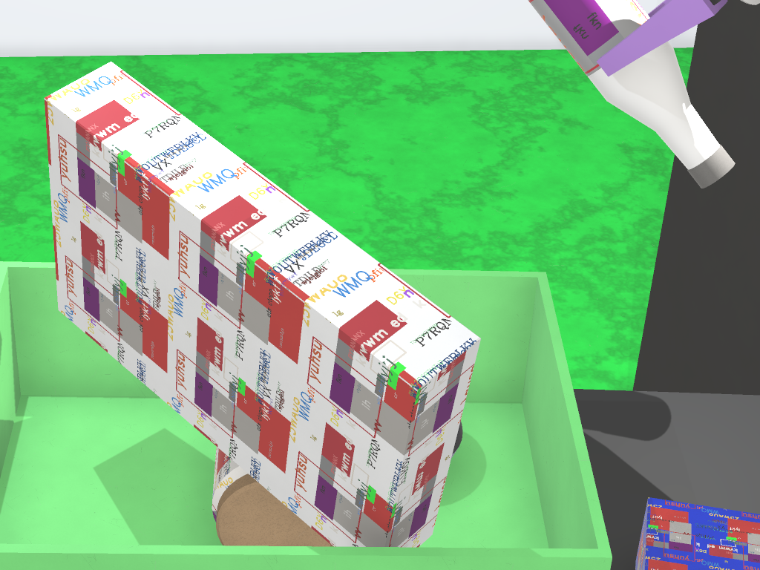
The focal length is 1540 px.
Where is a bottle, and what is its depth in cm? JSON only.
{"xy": [639, 80], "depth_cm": 108.5}
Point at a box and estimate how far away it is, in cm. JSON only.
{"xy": [253, 315], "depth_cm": 87.7}
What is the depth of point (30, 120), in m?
3.098
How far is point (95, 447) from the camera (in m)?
1.131
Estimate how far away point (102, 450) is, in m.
1.129
